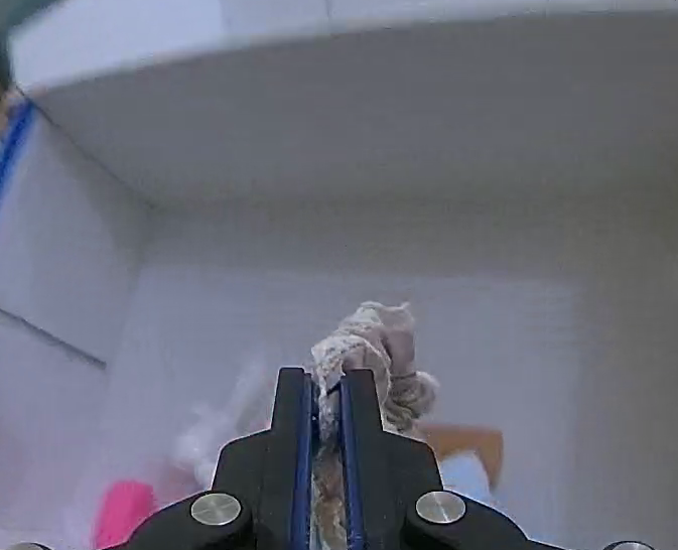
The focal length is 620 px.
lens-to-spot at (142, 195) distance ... 376 mm
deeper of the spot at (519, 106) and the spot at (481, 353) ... the spot at (481, 353)
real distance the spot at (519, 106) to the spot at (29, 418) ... 284 mm
